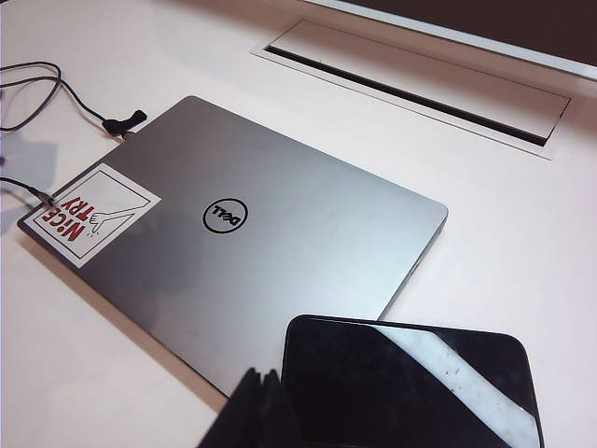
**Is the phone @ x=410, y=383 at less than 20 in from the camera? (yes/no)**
Yes.

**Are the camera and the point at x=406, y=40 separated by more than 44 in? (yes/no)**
No.

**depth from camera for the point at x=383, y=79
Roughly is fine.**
21 in.

